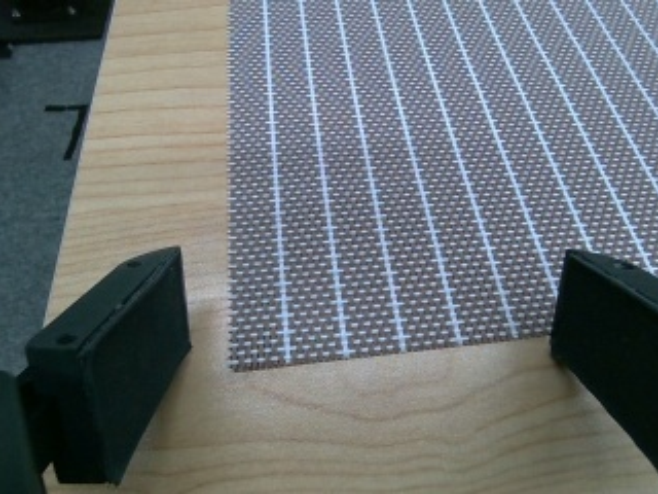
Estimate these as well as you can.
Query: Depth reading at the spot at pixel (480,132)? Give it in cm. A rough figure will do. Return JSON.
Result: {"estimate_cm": 13}
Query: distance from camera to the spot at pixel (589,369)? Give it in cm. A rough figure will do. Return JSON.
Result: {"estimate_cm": 8}
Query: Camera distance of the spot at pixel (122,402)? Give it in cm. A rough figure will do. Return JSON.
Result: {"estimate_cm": 7}
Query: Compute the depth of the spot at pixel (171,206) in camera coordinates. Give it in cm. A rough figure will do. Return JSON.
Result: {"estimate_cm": 12}
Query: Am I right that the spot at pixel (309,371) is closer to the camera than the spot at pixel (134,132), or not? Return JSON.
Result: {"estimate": true}
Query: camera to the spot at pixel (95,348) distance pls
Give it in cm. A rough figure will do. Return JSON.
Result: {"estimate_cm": 6}
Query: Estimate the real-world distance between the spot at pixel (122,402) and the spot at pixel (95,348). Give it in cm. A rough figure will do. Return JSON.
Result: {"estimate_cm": 1}
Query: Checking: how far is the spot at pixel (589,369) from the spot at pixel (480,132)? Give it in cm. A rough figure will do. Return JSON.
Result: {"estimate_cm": 7}
